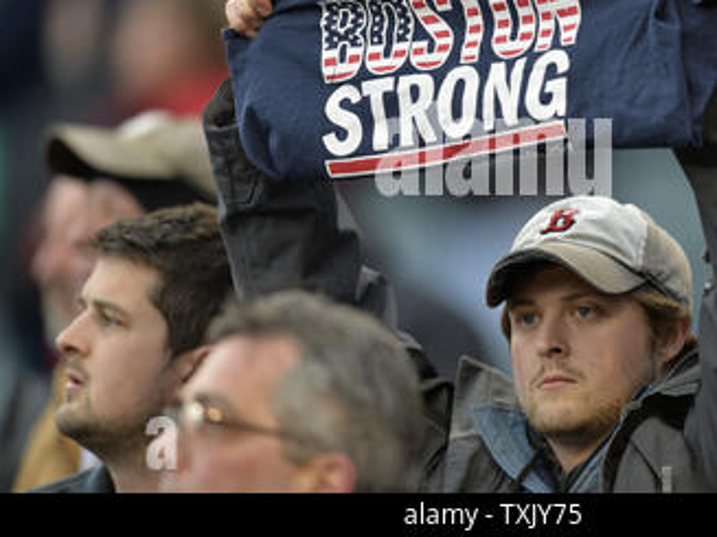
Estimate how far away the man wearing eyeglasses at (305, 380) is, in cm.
375.6
